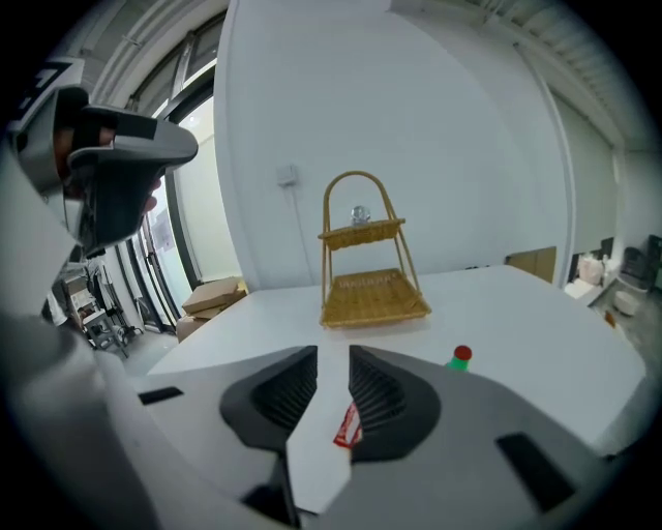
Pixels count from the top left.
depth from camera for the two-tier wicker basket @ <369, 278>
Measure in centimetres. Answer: Estimated at 49.3 centimetres.
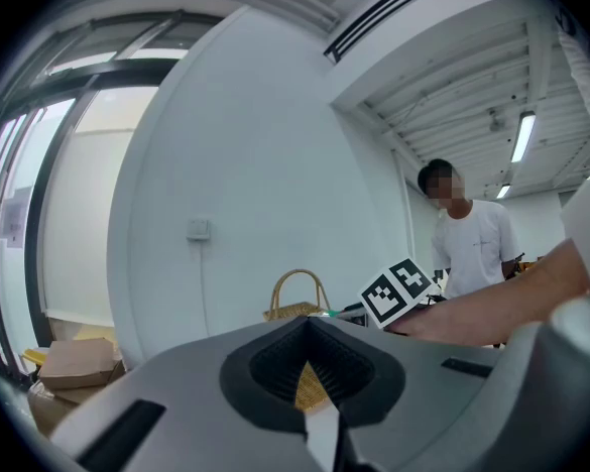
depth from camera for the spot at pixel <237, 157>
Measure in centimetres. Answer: Estimated at 66.9 centimetres.
